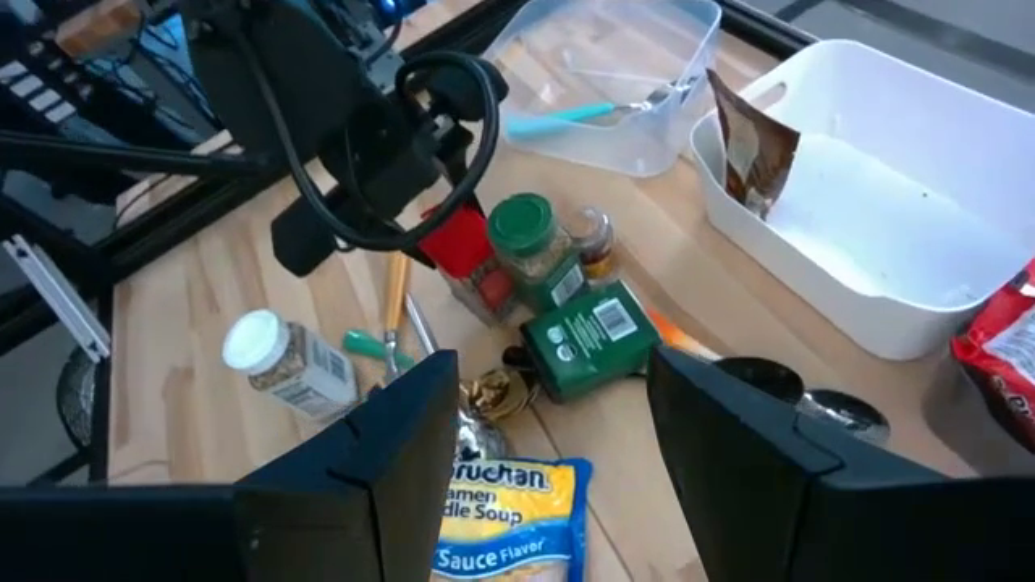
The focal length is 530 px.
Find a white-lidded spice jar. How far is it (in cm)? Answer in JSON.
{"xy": [296, 369], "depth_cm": 36.5}
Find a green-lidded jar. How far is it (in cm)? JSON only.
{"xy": [534, 244], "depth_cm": 32.5}
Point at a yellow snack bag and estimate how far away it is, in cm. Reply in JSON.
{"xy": [511, 535], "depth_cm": 29.8}
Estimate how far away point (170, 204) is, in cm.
64.5
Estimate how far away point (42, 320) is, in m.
0.624
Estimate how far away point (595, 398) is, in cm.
36.7
